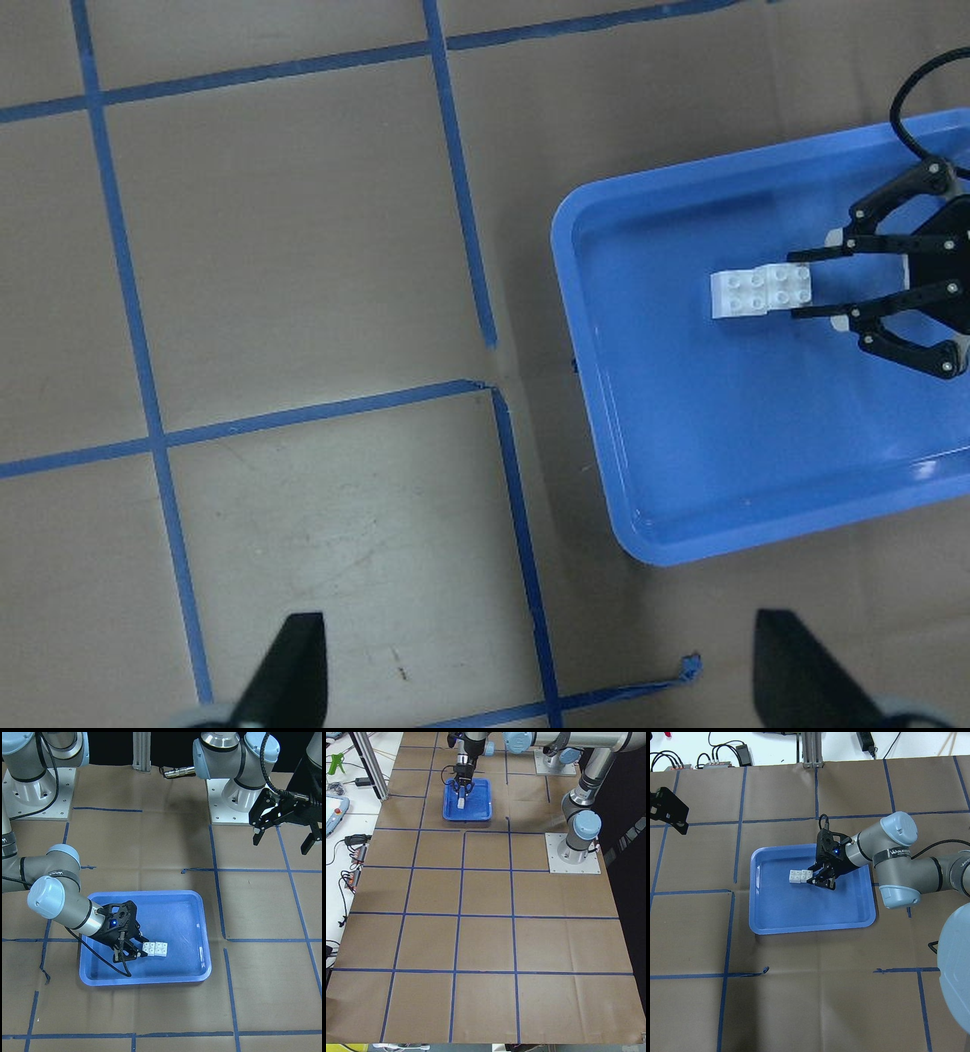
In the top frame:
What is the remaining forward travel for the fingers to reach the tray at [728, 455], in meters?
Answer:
0.349 meters
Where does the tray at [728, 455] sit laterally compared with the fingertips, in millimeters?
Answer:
right: 159 millimeters
